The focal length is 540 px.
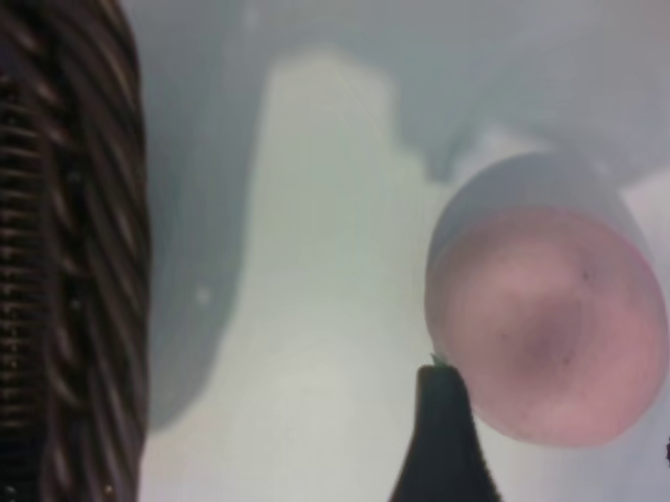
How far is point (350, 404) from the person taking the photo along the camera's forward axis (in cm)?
19.2

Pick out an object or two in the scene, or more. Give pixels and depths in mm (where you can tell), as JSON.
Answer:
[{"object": "basket wall", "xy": [73, 263]}, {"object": "peach", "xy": [550, 325], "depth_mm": 136}]

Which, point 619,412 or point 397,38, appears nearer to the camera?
point 619,412

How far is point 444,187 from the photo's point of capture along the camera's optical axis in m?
0.181

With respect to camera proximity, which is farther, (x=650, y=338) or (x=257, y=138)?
(x=257, y=138)

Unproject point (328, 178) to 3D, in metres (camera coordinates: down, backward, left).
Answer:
(-0.021, -0.184, 0.004)

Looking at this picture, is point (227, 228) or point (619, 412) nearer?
point (619, 412)

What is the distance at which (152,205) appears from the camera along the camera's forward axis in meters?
0.189

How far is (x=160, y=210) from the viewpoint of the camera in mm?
189

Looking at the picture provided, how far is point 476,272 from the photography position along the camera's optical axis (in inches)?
5.68

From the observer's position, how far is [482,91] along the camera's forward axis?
0.580 ft

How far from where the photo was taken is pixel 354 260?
18.6 centimetres

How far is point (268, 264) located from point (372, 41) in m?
0.083

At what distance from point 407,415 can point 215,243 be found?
92 millimetres

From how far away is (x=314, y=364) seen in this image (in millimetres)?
192

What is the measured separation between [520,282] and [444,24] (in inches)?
3.54

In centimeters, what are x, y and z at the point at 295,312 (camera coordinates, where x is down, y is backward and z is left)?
(2.6, -19.0, 1.5)

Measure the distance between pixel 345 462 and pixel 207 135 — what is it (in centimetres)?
12.6
